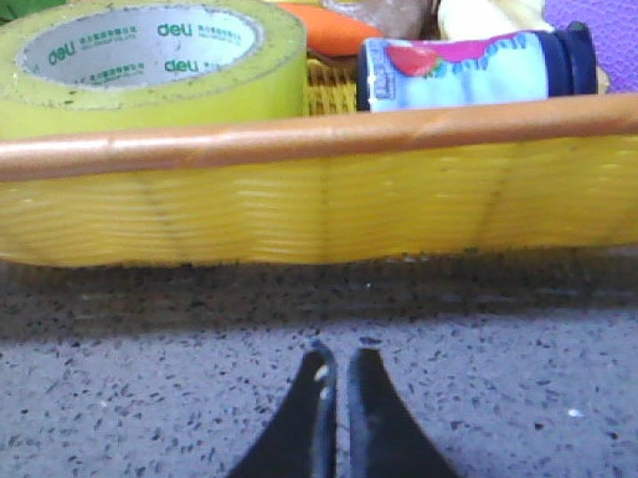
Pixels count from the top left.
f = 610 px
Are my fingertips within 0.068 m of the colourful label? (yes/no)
no
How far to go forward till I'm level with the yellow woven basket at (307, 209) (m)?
0.049 m in the pointing direction.
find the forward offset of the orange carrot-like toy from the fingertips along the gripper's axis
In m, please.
0.205 m along the approach axis.
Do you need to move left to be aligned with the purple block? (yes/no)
no
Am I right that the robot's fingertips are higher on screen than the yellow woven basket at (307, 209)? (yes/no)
No.
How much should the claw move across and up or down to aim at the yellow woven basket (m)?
Roughly 0.007 m left and 0.021 m up.
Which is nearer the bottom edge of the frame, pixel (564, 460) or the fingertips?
Pixel (564, 460) is closer to the bottom edge than the fingertips.
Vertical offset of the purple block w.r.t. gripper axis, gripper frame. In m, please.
Should be 0.068 m up.
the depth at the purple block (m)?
Somewhere near 0.249 m.
